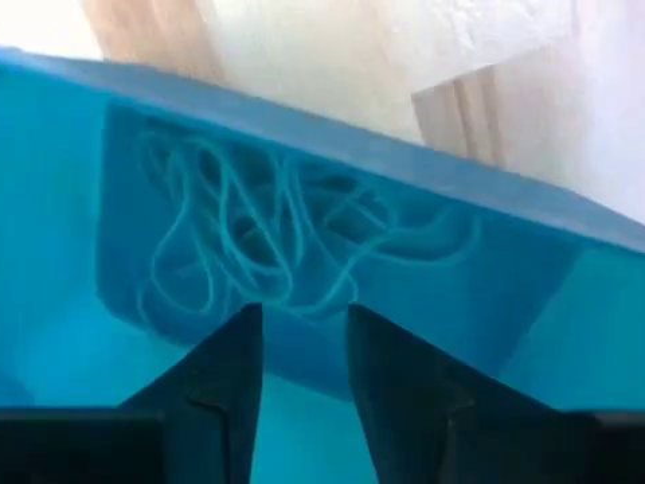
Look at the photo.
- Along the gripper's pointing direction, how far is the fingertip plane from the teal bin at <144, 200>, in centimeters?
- Something like 6.1 centimeters.
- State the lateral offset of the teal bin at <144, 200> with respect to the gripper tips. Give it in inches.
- 2.2 inches to the left to line up with the teal bin at <144, 200>.
